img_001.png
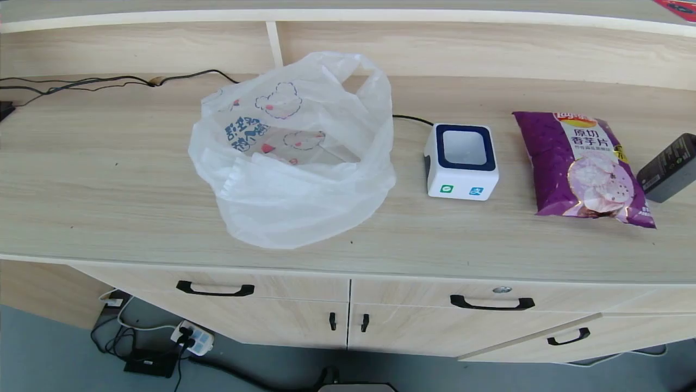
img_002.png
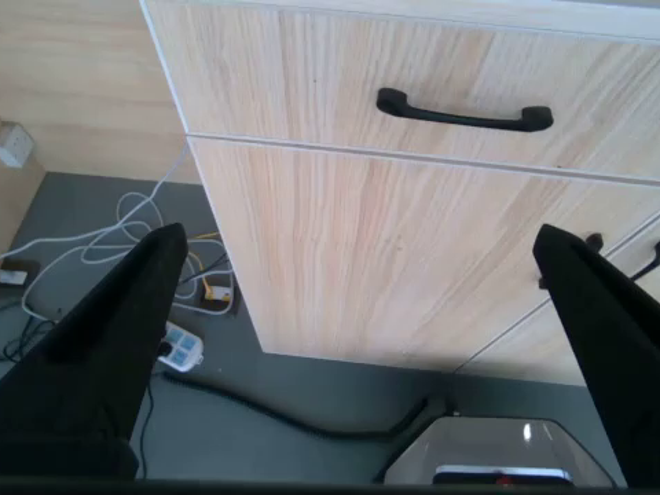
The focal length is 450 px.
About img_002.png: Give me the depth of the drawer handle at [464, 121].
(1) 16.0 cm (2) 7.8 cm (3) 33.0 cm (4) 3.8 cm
3
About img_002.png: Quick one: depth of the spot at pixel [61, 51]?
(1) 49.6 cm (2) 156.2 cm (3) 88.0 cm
3
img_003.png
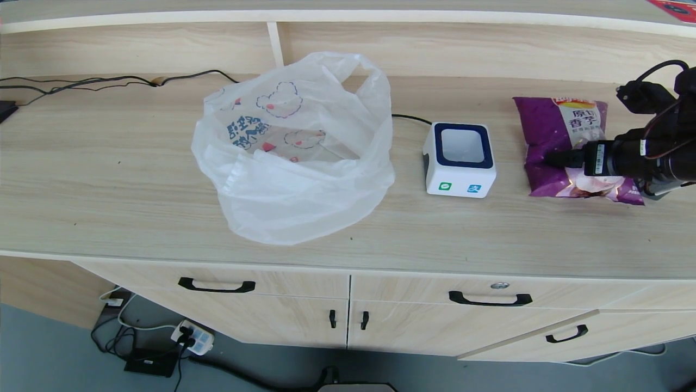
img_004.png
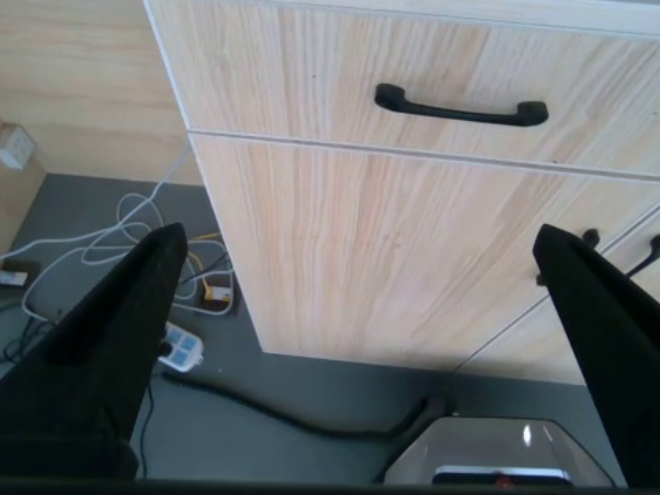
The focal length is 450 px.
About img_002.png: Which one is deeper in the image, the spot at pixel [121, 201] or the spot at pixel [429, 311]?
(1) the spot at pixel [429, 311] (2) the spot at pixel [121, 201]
2
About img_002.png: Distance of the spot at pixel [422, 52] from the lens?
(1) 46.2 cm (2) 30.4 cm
2
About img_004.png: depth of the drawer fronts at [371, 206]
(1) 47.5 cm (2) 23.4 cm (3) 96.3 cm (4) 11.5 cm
1
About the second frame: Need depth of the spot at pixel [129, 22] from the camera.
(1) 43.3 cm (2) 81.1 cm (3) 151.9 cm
2
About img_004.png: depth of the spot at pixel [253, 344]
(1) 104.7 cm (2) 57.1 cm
1
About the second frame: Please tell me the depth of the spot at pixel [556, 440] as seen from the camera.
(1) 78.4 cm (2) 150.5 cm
1
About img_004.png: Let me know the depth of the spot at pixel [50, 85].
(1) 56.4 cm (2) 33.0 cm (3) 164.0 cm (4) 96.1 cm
4
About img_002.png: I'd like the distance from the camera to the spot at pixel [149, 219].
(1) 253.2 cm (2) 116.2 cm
2
